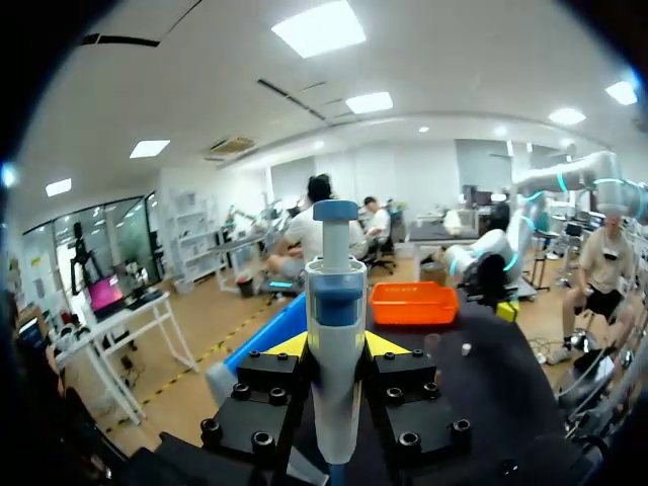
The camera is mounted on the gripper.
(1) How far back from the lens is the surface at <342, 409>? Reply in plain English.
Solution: The z-distance from the camera to the surface at <342, 409> is 0.09 meters.
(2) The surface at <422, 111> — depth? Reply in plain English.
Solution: Measured from the camera, the surface at <422, 111> is 2.96 meters away.
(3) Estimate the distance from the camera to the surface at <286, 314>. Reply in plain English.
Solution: The surface at <286, 314> sits 0.29 meters from the camera.
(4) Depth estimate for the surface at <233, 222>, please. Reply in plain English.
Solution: The scene depth at the surface at <233, 222> is 2.73 meters.
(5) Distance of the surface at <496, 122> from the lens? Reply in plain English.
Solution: The distance from the camera to the surface at <496, 122> is 2.58 meters.
